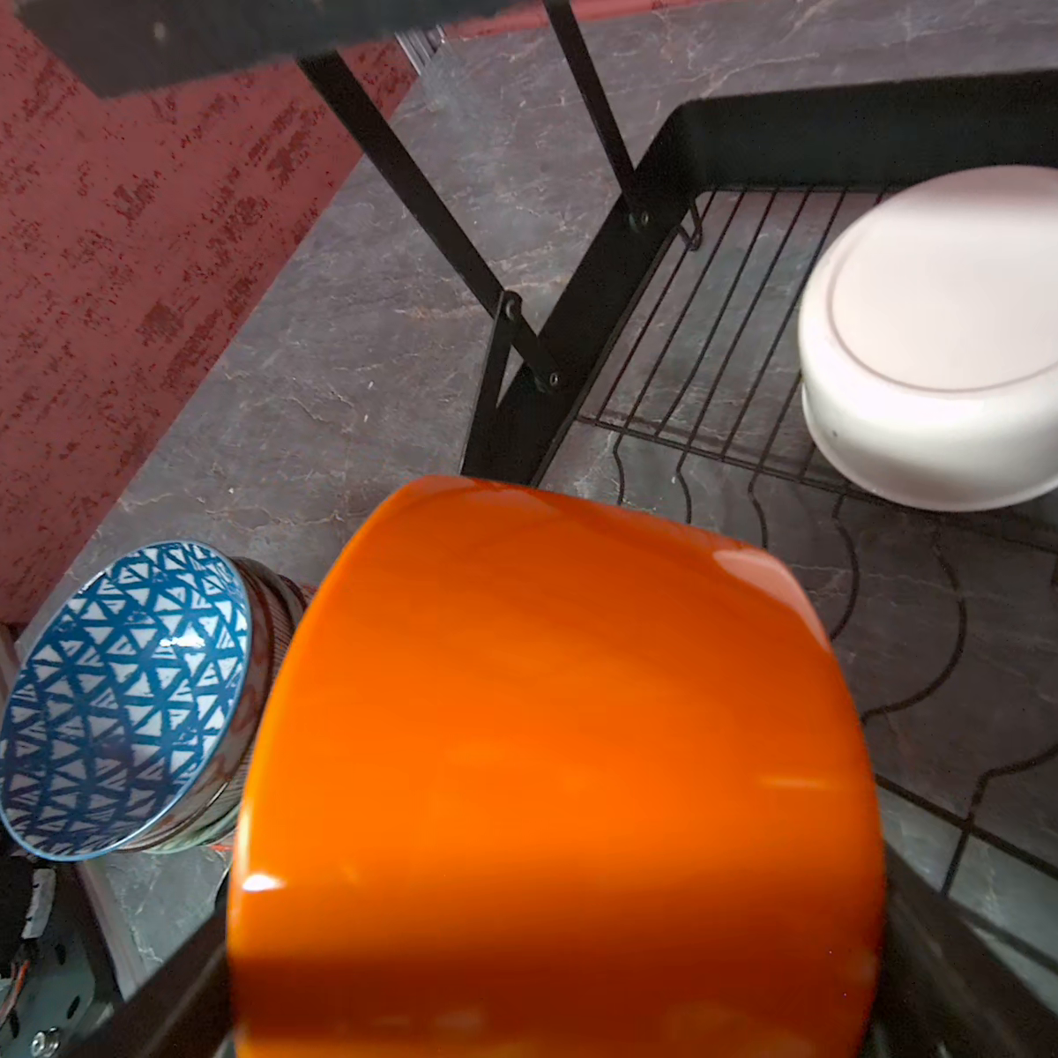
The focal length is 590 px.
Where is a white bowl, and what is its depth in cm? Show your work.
Position in the image: (980, 321)
Edge pixels: (977, 169), (996, 506)
Size in the image = √((996 − 977)² + (506 − 169)²) = 338 px
Physical size ≈ 10.9 cm
Depth = focal length × physical size / size in the image = 590 × 10.9 / 338 = 19.0 cm
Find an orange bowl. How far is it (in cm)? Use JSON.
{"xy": [481, 894], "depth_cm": 6.5}
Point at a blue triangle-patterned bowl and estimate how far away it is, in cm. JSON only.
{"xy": [129, 685], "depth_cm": 27.8}
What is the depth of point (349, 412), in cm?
44.9
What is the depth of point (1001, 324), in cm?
18.3
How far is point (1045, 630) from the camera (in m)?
0.19
